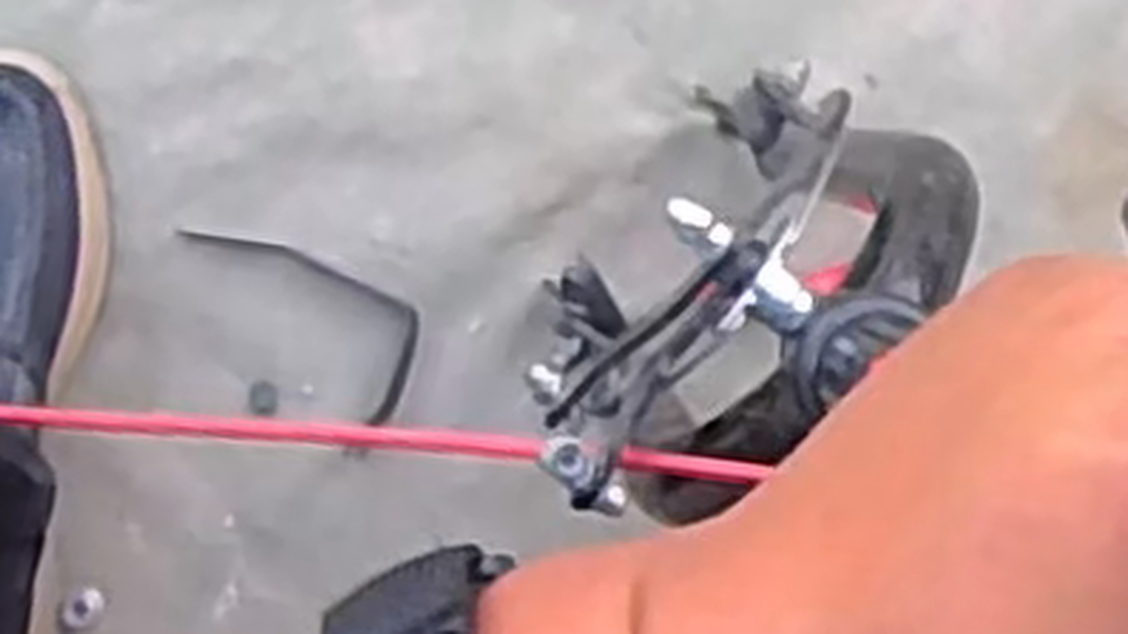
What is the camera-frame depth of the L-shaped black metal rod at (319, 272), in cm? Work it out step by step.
Edges: (183, 227), (390, 424)
True size across the line of sight ≈ 11.7 cm
Apparent size = sqrt((390 - 183)^2 + (424 - 227)^2) = 286 px
Focal length ≈ 1810 px
Distance from the camera = focal length * true size / apparent size = 1810 * 11.7 / 286 = 74.0 cm
